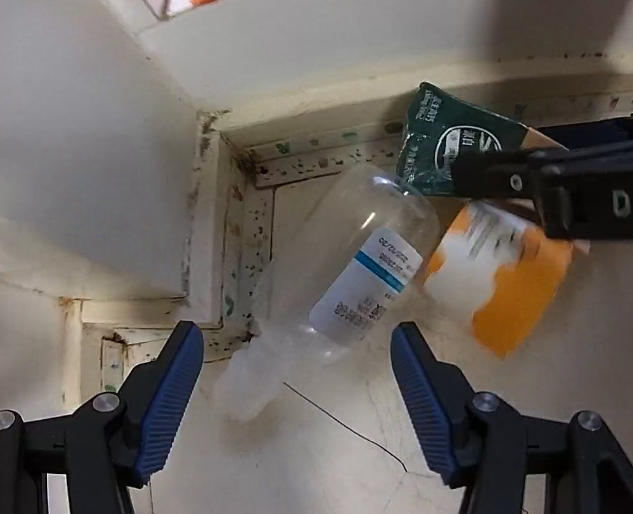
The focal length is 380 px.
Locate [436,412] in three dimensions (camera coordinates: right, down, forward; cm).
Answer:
(2.8, 3.6, 7.9)

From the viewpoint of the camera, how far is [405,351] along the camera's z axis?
0.103 meters

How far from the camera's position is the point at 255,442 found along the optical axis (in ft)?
0.615

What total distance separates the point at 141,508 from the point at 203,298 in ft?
0.519

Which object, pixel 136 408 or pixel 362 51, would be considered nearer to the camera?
pixel 136 408

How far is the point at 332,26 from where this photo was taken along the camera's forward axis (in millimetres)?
166

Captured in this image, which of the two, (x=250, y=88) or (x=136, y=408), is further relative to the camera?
(x=250, y=88)

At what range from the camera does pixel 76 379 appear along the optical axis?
0.210 metres

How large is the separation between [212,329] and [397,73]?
0.172 meters

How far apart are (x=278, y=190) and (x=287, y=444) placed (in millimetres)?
144

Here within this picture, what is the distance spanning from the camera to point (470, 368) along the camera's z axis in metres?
0.171

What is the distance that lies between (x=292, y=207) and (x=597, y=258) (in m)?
0.177

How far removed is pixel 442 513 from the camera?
0.154 metres

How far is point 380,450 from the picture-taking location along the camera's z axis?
0.172 m

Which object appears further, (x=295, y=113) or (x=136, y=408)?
(x=295, y=113)

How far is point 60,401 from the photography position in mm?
197

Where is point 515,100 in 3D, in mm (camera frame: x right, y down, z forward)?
(116, -88, 183)
